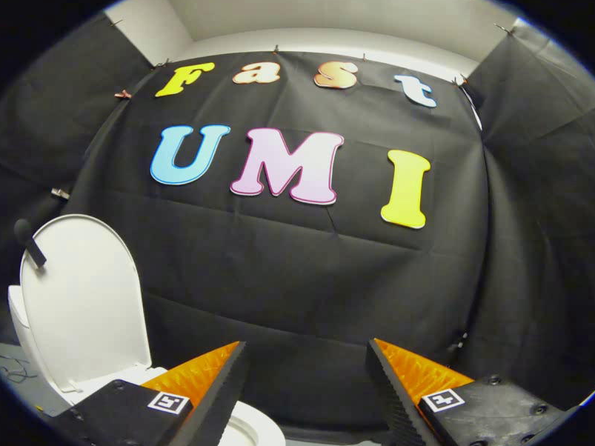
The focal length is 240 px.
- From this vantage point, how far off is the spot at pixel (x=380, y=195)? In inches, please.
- The depth is 30.4 in.
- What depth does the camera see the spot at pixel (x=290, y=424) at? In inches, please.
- The camera is 20.9 in from the spot at pixel (x=290, y=424).
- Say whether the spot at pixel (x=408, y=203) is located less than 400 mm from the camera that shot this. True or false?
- False.
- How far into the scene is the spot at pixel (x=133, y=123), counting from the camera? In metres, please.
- I'd say 1.041 m.
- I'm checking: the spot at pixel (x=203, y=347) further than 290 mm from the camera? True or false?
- True.
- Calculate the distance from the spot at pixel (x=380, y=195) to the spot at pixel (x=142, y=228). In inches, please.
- They're about 35.1 in apart.
